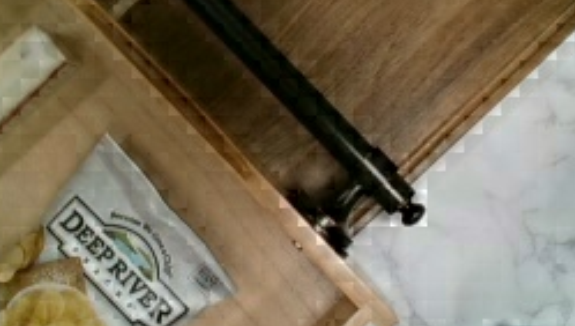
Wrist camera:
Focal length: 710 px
Q1. Depth ordering question: the cutting board seen at <442, 24> in front of the handle seen at <245, 49> relative to the camera? Reply YES or NO.
A1. NO.

Q2. Could you estimate how far the spot at <347, 35> is from the camera in mm? A rough figure will do. Number only.
A2. 489

Q3. Quick one: depth of the spot at <502, 84> in mm? A rough figure will do. Number only.
A3. 480

Q4. What's the depth of the spot at <91, 260> in this frame in mm? A rough figure will do. Number only.
A4. 447

Q5. please estimate depth for the spot at <3, 119>
I need it in mm. A rough figure will do. Number only.
A5. 457

